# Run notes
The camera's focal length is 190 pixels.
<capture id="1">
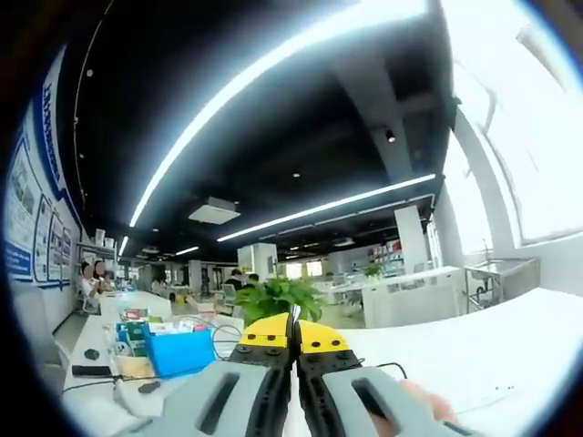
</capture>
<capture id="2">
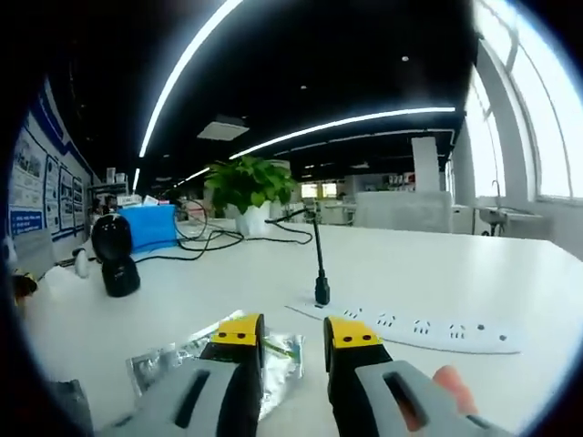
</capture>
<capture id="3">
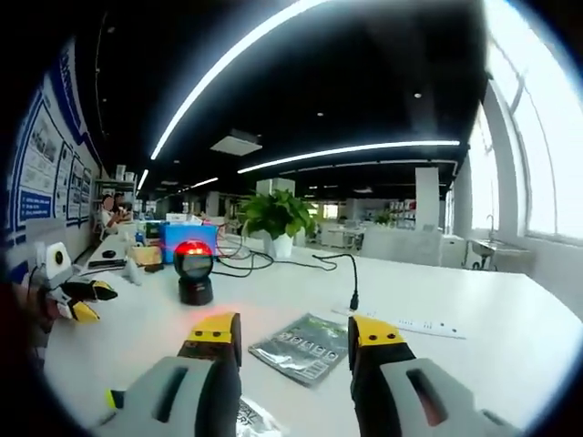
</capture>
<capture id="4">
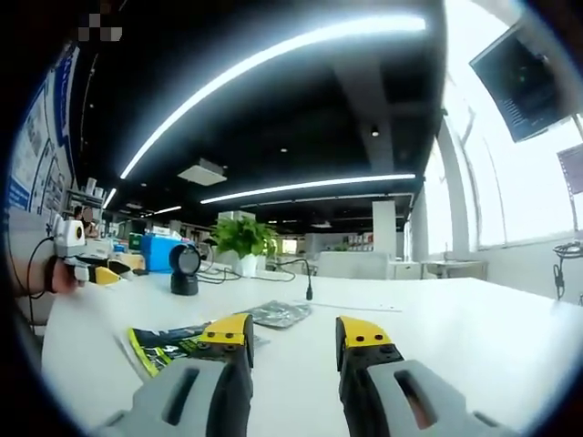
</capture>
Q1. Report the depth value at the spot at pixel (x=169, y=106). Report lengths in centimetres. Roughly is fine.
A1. Its depth is about 197 cm.

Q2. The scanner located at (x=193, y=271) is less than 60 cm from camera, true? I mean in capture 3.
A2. yes

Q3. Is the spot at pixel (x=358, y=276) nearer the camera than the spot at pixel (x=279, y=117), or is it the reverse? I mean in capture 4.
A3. The spot at pixel (x=358, y=276) is in front.

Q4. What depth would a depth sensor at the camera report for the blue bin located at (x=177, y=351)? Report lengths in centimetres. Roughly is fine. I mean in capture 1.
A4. I'd say 39 cm.

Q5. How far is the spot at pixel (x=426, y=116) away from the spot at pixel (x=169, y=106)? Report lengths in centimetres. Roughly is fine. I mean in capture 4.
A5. The distance is about 382 cm.

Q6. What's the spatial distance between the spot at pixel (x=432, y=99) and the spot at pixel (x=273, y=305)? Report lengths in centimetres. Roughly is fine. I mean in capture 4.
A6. Close to 294 cm.

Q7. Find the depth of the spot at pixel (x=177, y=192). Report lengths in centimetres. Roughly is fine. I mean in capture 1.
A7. 313 cm or so.

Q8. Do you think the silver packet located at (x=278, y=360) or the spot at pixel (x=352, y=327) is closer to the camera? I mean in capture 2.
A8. Pretty sure it's the spot at pixel (x=352, y=327).

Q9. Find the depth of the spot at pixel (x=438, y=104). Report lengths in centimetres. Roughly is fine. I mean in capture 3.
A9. Estimated at 195 cm.

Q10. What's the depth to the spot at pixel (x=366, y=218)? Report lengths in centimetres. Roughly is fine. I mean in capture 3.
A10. Looks like 509 cm.

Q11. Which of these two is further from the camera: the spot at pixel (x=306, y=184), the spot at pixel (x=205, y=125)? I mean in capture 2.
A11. The more distant is the spot at pixel (x=306, y=184).

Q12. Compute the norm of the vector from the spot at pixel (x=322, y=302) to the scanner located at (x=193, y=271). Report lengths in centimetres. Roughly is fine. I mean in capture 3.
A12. Straight line: 29 cm.

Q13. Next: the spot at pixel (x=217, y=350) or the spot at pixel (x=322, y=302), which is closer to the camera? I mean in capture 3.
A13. The spot at pixel (x=217, y=350) is closest.

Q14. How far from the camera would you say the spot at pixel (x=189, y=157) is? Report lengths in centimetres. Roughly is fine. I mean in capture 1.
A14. 238 cm.

